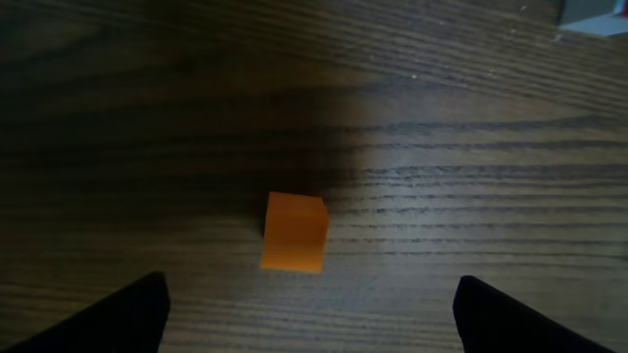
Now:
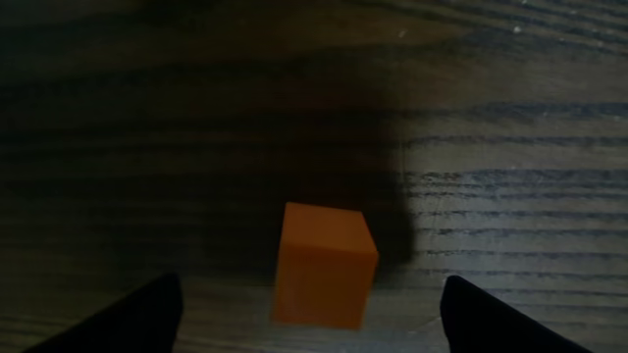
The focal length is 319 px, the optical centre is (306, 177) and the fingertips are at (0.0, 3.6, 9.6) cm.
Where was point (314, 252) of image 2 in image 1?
[288, 217]
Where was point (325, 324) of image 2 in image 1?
[297, 268]
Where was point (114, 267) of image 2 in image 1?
[145, 242]
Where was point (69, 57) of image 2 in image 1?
[122, 94]
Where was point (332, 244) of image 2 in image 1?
[300, 213]
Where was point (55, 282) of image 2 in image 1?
[98, 257]
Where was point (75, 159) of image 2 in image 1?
[122, 163]
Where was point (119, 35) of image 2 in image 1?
[158, 80]
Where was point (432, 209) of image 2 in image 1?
[370, 195]
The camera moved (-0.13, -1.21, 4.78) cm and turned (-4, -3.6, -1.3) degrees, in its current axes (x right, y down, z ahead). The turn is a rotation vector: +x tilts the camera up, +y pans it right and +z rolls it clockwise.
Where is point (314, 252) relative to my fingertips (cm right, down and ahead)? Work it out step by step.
In image 1: (288, 217)
Lens distortion: small
Corrected for the turn = (288, 217) rotated by (4, 3.6, 1.3) degrees = (307, 194)
Shift in y = 194 - 252 = -58 px
Pixels from centre = 194 - 177 = 17 px
Depth = (focal length * move down - pixels from centre * move ahead) / shift = (319 * (-1.21) - 17 * 4.78) / (-58) = (-385.99 - 81.26) / (-58) = -467.25 / (-58) = 8.1 cm
Right of the camera = (x - centre x) * depth / focal length = (314 - 306) * 8.1 / 319 = 0.2 cm
Down from the camera = (y - centre y) * depth / focal length = (252 - 177) * 8.1 / 319 = 1.9 cm
From the fingertips = (right, down, depth) - fingertips = (0.2, 1.9, 8.1) - (0.0, 3.6, 9.6) = (0.2, -1.7, -1.5) cm
Between the fingers? no
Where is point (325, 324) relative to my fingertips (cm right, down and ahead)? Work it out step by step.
In image 1: (297, 268)
Lens distortion: small
Corrected for the turn = (297, 268) rotated by (4, 3.6, 1.3) degrees = (315, 244)
Shift in y = 244 - 324 = -80 px
Pixels from centre = 244 - 177 = 67 px
Depth = (focal length * move down - pixels from centre * move ahead) / shift = (319 * (-1.21) - 67 * 4.78) / (-80) = (-385.99 - 320.26) / (-80) = -706.25 / (-80) = 8.8 cm
Right of the camera = (x - centre x) * depth / focal length = (325 - 306) * 8.8 / 319 = 0.5 cm
Down from the camera = (y - centre y) * depth / focal length = (324 - 177) * 8.8 / 319 = 4.1 cm
From the fingertips = (right, down, depth) - fingertips = (0.5, 4.1, 8.8) - (0.0, 3.6, 9.6) = (0.5, 0.5, -0.8) cm
Between the fingers? yes
